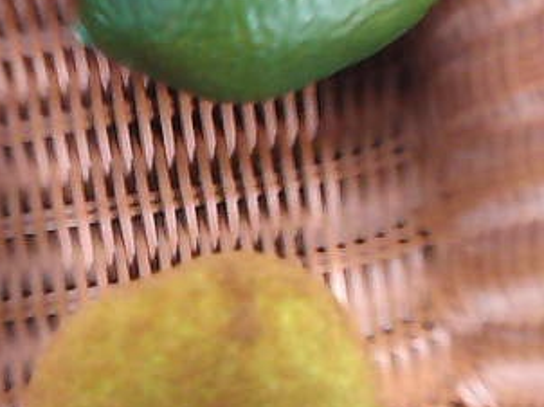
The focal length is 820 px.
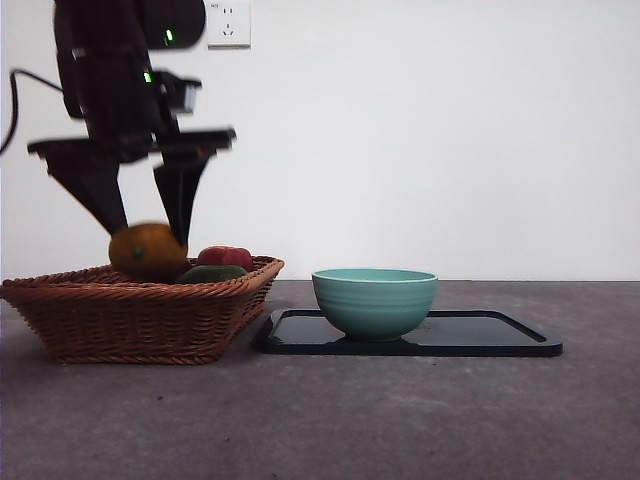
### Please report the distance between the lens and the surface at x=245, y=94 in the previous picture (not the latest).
approx. 17.9 centimetres

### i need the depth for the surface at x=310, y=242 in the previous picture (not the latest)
approx. 20.7 centimetres

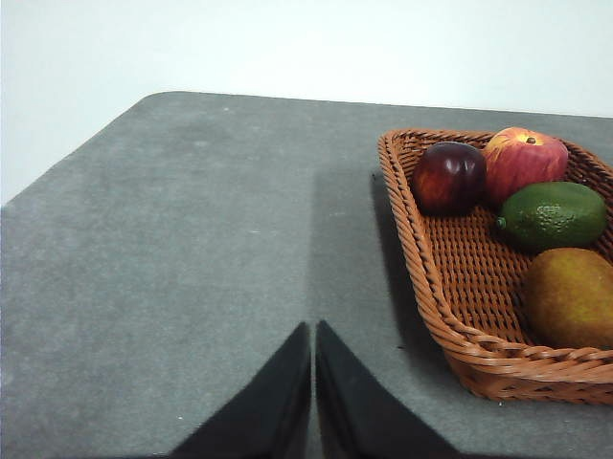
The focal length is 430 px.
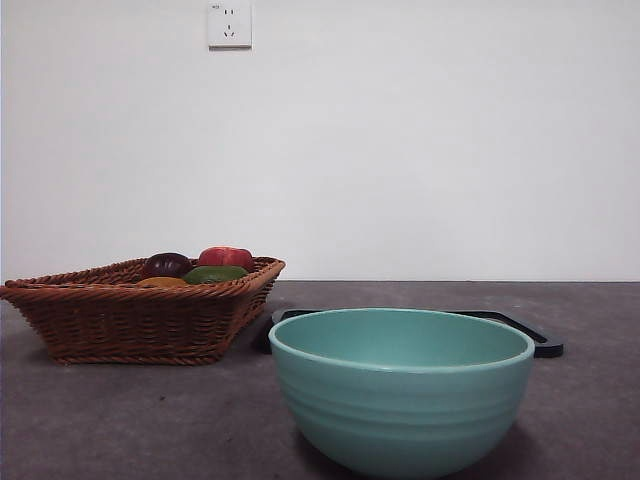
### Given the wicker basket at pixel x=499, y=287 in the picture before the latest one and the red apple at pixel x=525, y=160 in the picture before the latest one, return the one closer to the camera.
the wicker basket

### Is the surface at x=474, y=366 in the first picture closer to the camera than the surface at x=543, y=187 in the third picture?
yes

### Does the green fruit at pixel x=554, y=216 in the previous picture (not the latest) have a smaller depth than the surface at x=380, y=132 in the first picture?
no

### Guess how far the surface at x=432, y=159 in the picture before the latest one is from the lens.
approx. 36.7 centimetres

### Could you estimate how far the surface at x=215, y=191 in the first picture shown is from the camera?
approx. 20.6 centimetres

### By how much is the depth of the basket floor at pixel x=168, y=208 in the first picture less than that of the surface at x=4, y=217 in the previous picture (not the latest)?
16.7 centimetres

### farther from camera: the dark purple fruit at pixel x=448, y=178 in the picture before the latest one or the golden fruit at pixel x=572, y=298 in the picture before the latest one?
the dark purple fruit

